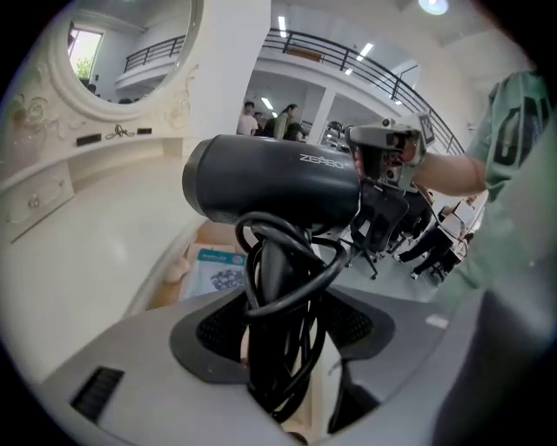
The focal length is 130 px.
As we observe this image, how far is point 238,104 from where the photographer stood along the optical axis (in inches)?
32.84

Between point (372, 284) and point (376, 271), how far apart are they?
6.50 inches

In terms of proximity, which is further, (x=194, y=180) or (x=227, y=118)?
(x=227, y=118)

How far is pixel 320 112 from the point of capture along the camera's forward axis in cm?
213.8

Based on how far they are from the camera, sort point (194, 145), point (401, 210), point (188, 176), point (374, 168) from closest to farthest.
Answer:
1. point (188, 176)
2. point (374, 168)
3. point (194, 145)
4. point (401, 210)

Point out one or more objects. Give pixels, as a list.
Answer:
- hair dryer (269, 187)

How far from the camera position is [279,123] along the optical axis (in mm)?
1706

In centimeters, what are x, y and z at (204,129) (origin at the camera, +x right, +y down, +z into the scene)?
(-42.1, -51.2, 57.7)

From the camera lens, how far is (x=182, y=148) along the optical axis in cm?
38.1

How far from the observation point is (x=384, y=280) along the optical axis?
1377 millimetres

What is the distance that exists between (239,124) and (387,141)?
2915 mm

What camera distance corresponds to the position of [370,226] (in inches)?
43.79

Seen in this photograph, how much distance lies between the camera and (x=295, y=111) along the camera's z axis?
1743 millimetres

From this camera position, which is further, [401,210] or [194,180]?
[401,210]

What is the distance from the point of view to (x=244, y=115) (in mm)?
2159

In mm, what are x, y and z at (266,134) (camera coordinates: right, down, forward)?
(-229, -1454, 1944)

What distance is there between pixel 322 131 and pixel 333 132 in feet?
0.871

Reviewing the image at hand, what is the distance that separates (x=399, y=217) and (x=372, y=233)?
333mm
